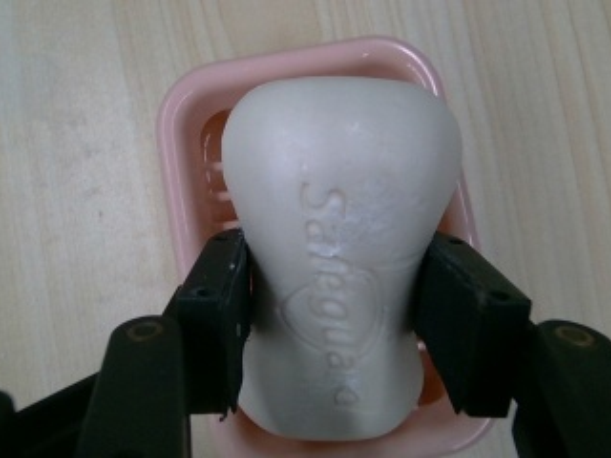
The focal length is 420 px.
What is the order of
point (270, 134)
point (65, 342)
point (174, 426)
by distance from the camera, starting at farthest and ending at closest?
point (65, 342), point (270, 134), point (174, 426)

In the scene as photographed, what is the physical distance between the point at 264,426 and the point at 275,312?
0.089 ft

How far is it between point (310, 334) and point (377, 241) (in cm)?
2.3

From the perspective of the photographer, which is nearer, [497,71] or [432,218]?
[432,218]

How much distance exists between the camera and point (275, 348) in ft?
0.286

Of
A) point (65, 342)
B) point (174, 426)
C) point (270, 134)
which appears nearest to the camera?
point (174, 426)

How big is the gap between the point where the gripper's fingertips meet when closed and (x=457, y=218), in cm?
3.8

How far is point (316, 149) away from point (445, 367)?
0.156 ft

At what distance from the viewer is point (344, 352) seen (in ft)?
0.276

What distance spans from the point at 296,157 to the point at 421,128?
0.025 meters

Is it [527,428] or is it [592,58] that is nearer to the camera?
[527,428]

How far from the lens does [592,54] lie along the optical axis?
0.517 ft

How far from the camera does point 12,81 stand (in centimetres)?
14.5

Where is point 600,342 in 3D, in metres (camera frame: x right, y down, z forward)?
(0.046, 0.018, 0.066)

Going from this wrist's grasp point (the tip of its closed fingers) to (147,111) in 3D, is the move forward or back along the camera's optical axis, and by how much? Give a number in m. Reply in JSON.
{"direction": "forward", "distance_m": 0.035}

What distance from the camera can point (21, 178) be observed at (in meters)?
0.144

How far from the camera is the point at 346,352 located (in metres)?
0.084

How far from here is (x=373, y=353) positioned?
0.084m

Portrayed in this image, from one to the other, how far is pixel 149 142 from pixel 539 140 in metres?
0.142

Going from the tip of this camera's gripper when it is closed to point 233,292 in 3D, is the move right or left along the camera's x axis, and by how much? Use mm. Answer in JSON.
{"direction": "left", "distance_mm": 18}

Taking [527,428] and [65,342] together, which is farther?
[65,342]

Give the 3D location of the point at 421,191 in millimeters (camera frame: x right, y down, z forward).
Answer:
(22, -7, 81)

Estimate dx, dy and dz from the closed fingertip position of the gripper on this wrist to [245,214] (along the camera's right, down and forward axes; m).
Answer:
(-0.017, -0.009, -0.027)

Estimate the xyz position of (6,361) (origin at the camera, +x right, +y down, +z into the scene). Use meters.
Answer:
(-0.105, 0.047, 0.141)

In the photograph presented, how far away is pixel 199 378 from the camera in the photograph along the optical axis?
2.83 inches

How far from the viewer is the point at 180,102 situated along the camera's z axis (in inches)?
4.50

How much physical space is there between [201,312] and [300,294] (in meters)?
0.022
